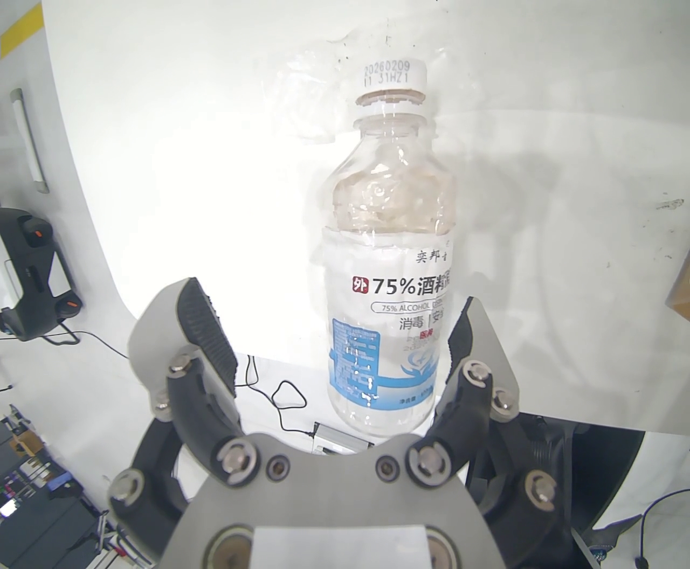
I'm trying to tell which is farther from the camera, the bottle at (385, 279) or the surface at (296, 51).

The surface at (296, 51)

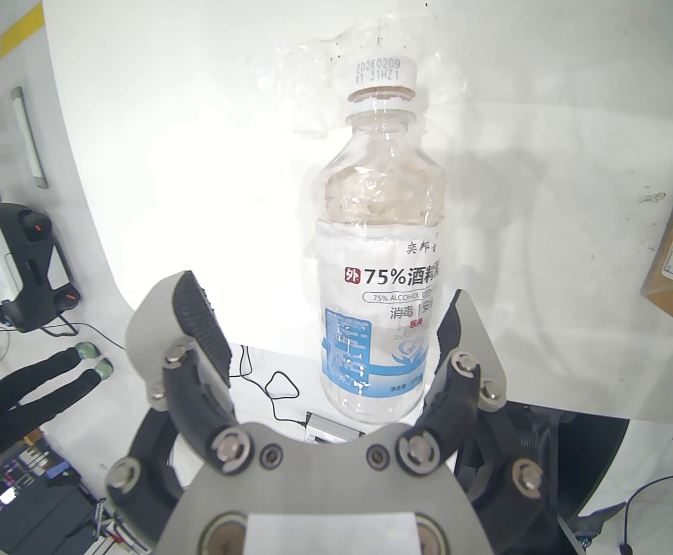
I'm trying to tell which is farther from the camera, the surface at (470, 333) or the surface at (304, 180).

The surface at (304, 180)

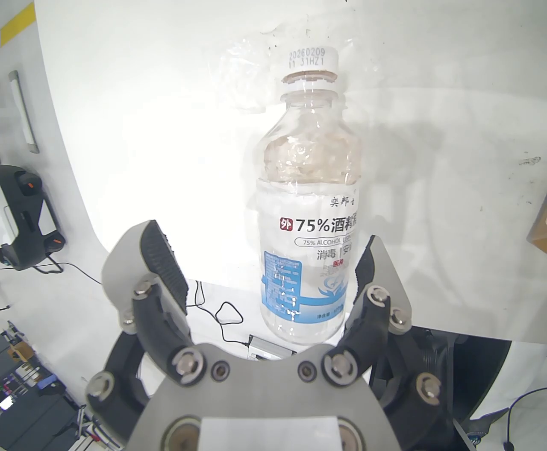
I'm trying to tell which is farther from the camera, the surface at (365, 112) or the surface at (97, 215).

The surface at (97, 215)

